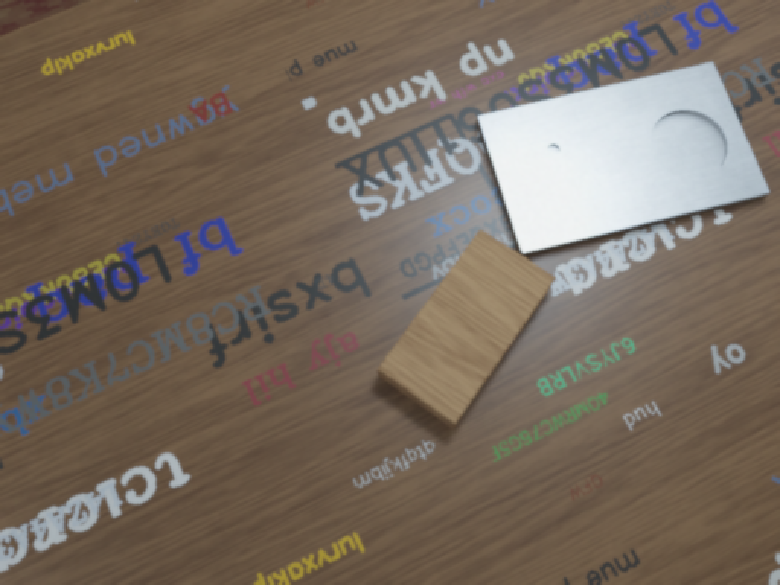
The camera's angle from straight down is 17 degrees.
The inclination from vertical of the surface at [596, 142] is 90 degrees.
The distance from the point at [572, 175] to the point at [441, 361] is 13.3 cm.
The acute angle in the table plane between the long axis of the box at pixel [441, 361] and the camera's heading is 38 degrees.
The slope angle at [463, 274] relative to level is 0 degrees.
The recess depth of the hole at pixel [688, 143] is 0.4 cm.
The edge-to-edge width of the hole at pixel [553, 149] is 0.7 cm.
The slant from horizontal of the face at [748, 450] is 0 degrees.
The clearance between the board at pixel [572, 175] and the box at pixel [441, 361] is 0.4 cm.
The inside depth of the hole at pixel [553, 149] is 0.3 cm.
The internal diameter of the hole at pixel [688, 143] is 4.4 cm.
